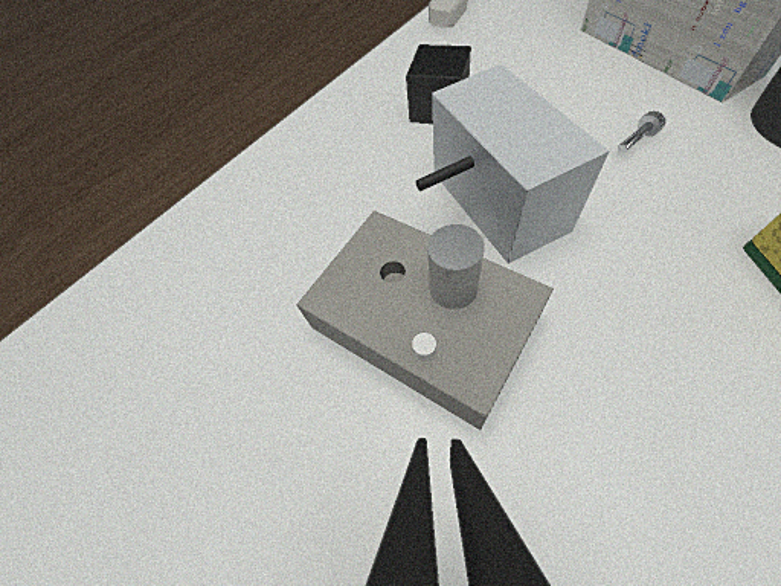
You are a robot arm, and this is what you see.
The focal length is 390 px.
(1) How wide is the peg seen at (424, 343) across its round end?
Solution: about 10 millimeters
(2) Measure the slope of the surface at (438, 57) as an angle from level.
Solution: about 0 deg
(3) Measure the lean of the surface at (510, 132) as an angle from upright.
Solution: about 90 deg
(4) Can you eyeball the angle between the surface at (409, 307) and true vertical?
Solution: about 90 deg
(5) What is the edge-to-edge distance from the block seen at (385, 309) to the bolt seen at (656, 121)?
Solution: about 126 millimeters
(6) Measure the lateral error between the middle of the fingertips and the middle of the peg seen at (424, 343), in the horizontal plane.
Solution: about 48 millimeters
